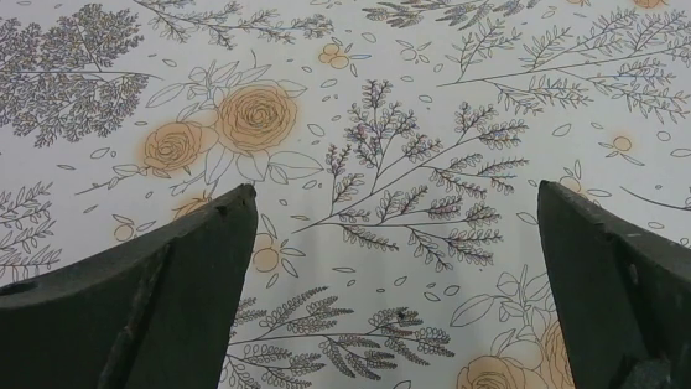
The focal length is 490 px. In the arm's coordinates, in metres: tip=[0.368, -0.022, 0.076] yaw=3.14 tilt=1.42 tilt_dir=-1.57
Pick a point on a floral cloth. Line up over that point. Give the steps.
Floral cloth: at (391, 31)
Spot straight below the gripper: (399, 263)
Offset right in the image ≈ -0.003 m
Offset up in the image ≈ 0.127 m
Image right, in the arm's axes = (cos(yaw), sin(yaw)) = (cos(3.14), sin(3.14)) = (-1.000, 0.002)
Image up, in the arm's axes = (-sin(yaw), cos(yaw)) = (-0.002, -1.000)
Move = offset right × image right + offset up × image up = -0.003 × (-1.000, 0.002) + 0.127 × (-0.002, -1.000) = (0.003, -0.127) m
Target = tip + move = (0.368, -0.022) + (0.003, -0.127) = (0.371, -0.149) m
Distance to move = √(0.003² + (-0.127)²) = 0.127 m
Lined up before the move (within 0.02 m)? 0.127 ≥ 0.02, so no
